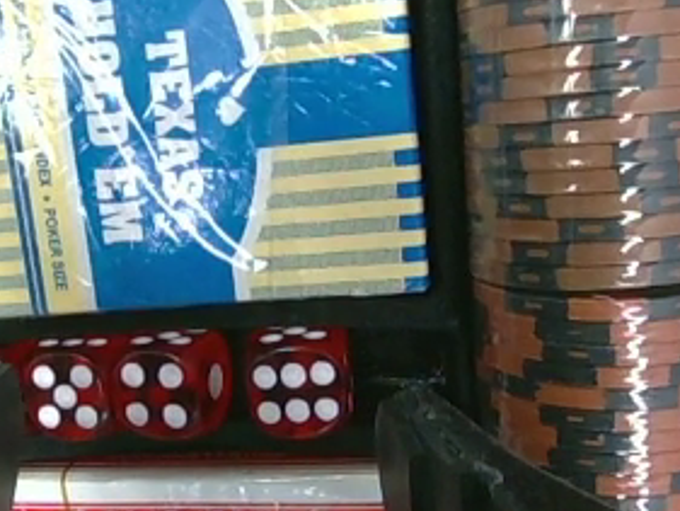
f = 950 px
<question>Camera-to-surface at <180, 61> range?</question>
<answer>about 154mm</answer>
<question>How much distance separates the camera from the surface at <298, 320>?</question>
<answer>about 165mm</answer>
<question>what's the real distance the surface at <509, 124> to the surface at <180, 61></question>
<answer>about 54mm</answer>
<question>Find which of the surface at <182, 395> and the surface at <509, 124> lies farther from the camera.</question>
<answer>the surface at <182, 395></answer>
